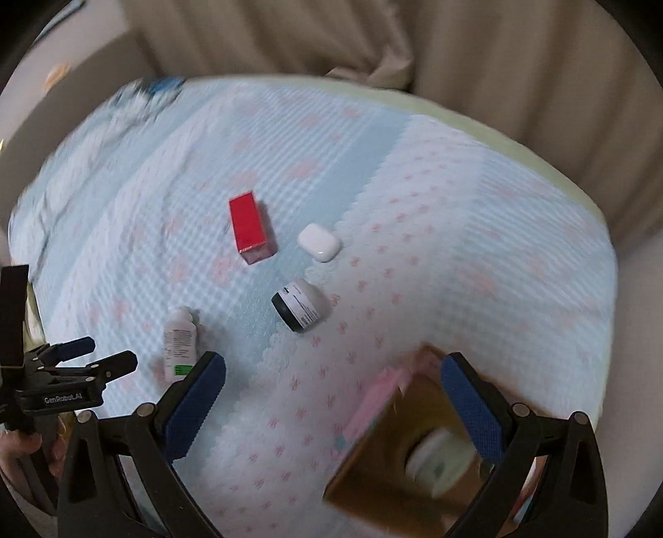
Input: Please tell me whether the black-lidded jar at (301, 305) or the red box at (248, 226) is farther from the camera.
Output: The red box
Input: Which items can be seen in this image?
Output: A red box, a small white rounded case, a black-lidded container, a white bottle, an open cardboard box with items inside, and parts of black grippers are in view.
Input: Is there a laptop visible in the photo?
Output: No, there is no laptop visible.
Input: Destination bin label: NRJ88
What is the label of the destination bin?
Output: NRJ88
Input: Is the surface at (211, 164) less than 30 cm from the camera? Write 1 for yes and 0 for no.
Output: 0
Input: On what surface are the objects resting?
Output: The objects are resting on a bed covered with a pale blue and white patterned quilt.
